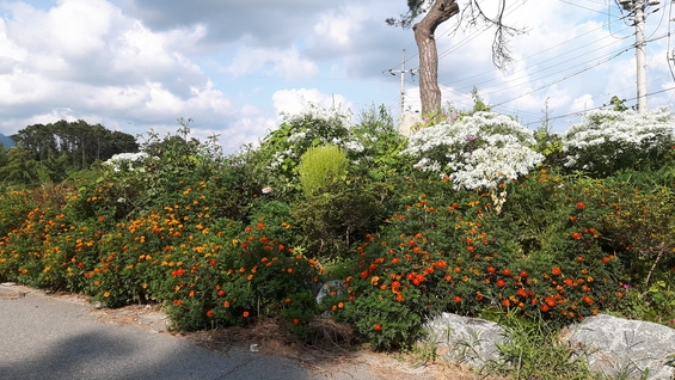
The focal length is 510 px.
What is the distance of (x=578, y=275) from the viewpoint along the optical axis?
3983 millimetres

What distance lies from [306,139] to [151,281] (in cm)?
356

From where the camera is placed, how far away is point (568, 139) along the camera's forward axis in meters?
7.04

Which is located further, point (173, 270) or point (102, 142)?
point (102, 142)

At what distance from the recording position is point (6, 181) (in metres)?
14.3

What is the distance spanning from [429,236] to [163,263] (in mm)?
2491

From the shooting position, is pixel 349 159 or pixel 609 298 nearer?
pixel 609 298

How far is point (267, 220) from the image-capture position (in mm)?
5816

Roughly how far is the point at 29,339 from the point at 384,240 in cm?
317

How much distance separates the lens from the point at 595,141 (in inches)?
246

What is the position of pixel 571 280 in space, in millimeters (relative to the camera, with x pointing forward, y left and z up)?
(3877, -1792, -690)

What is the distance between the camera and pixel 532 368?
351 centimetres

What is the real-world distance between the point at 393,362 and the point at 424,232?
47.1 inches

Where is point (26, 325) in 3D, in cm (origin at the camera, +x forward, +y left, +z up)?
(474, 287, -125)

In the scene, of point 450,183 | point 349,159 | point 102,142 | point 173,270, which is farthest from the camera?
point 102,142

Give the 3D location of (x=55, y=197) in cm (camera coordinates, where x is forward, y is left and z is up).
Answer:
(757, 416, -11)

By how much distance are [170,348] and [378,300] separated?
5.65 ft

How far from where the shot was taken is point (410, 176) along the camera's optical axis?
6960 millimetres

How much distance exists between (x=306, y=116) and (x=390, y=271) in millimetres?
4615

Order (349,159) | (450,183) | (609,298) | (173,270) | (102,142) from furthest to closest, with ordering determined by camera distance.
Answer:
(102,142), (349,159), (450,183), (173,270), (609,298)

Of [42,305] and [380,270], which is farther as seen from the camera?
[42,305]

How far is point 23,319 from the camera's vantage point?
16.2 ft

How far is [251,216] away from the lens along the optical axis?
19.9ft
